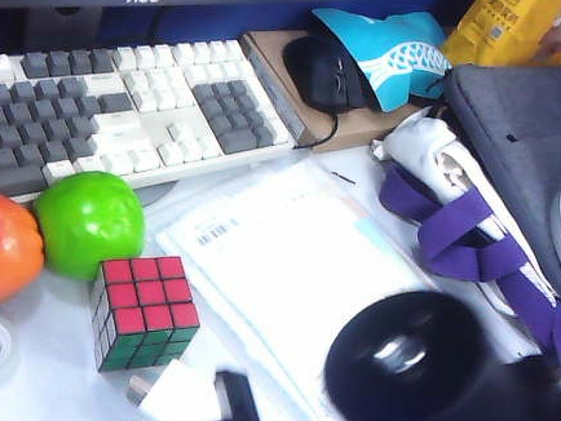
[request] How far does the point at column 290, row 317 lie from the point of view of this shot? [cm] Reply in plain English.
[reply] The estimated depth of the point at column 290, row 317 from the camera is 48.5 cm.
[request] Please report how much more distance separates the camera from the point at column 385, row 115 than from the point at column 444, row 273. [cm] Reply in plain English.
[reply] Behind the point at column 444, row 273, at a greater camera distance, sits the point at column 385, row 115, by 10.7 cm.
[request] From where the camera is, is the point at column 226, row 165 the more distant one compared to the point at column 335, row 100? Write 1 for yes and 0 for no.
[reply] 0
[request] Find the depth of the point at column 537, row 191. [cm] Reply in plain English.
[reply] Relative to the camera, the point at column 537, row 191 sits at a depth of 61.4 cm.
